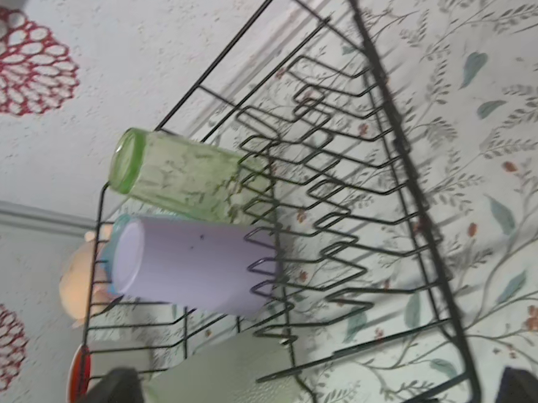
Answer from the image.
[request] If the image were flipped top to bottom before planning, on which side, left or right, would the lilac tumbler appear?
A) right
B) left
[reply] B)
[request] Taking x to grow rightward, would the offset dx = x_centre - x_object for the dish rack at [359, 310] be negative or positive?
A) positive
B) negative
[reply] B)
